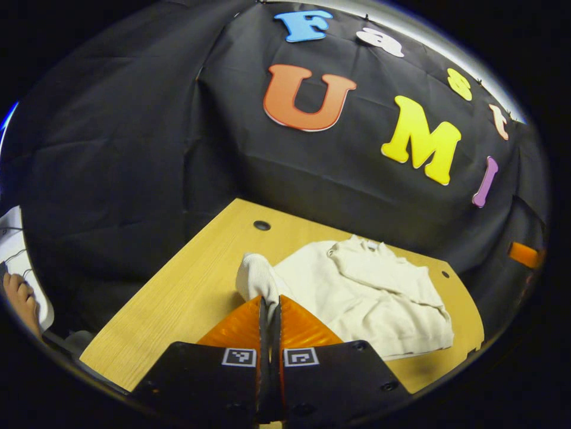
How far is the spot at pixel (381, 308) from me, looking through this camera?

The spot at pixel (381, 308) sits about 12.5 inches away.

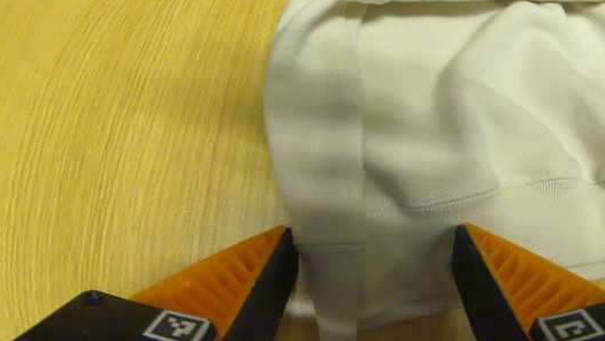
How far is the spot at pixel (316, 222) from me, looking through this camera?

The spot at pixel (316, 222) sits about 5.9 inches away.

